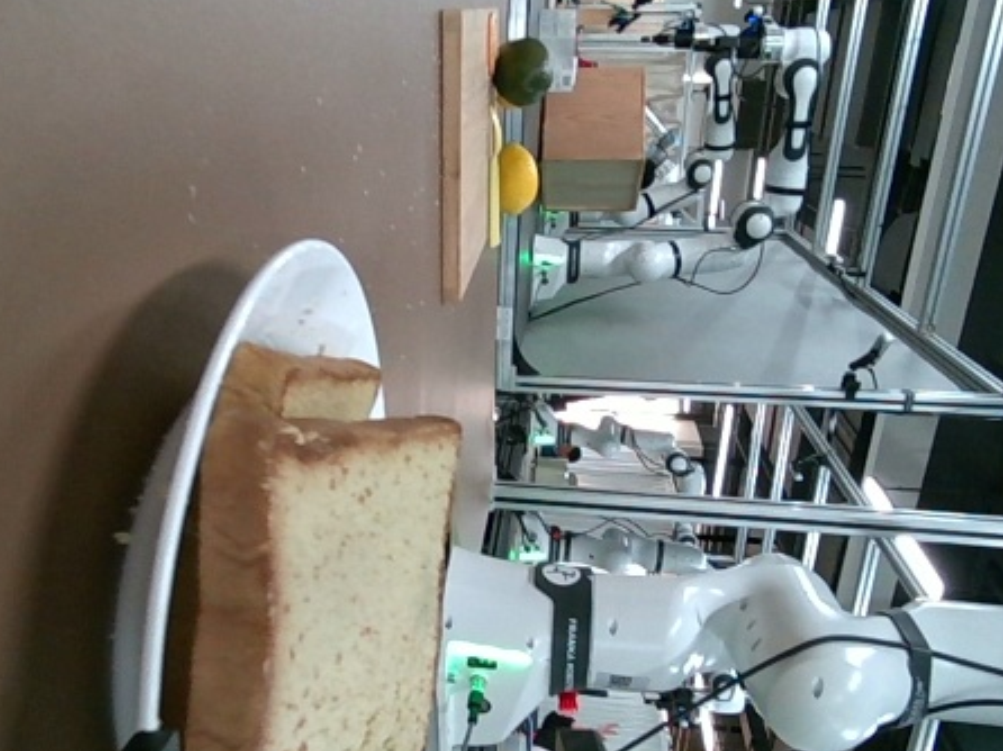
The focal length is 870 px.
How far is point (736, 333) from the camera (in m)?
2.520
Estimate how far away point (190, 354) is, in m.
0.248
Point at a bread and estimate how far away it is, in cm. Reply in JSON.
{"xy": [322, 513], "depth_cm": 20.7}
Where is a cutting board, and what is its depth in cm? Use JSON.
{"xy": [468, 30], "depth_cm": 74.8}
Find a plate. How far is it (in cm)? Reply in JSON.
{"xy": [304, 306], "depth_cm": 27.2}
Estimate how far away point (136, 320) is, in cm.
21.5
